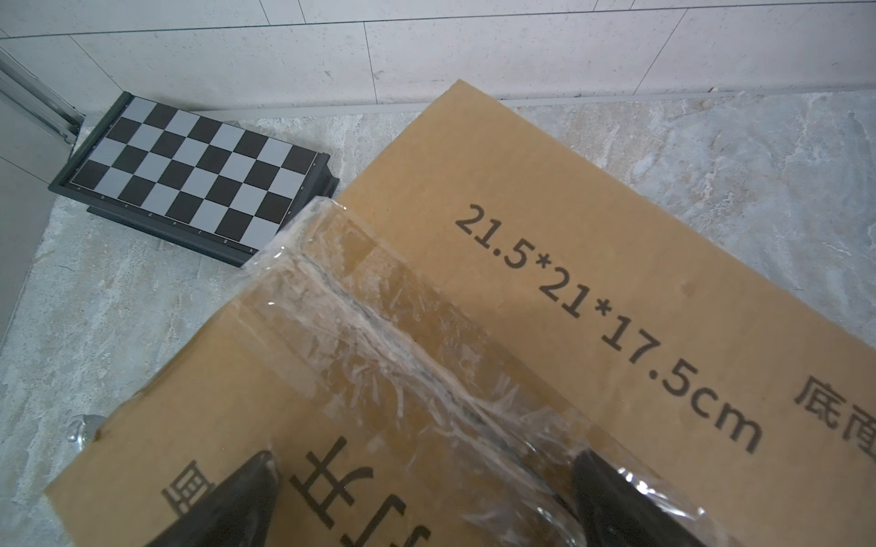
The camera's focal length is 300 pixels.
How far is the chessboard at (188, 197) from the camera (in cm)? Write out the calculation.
True size ≈ 13.2 cm
Edge pixels: (175, 242), (213, 120)
Size in pixels = √((213 − 175)² + (242 − 120)²) = 128 px
Distance = focal length × true size ÷ size in pixels = 300 × 13.2 ÷ 128 = 30.9 cm
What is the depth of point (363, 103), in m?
0.396
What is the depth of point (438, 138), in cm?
13.3
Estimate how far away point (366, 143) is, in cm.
35.5
